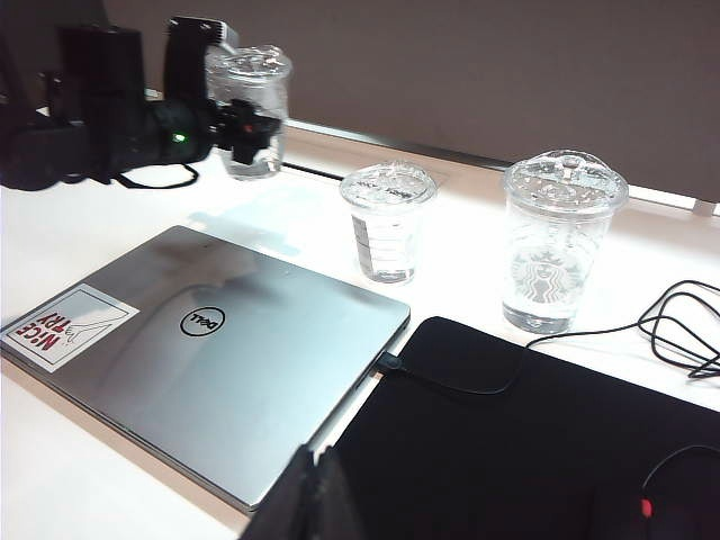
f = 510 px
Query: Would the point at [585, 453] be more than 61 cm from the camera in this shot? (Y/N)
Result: N
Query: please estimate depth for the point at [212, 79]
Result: 49.2 cm
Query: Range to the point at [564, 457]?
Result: 36.5 cm
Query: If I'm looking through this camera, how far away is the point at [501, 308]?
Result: 50.6 cm
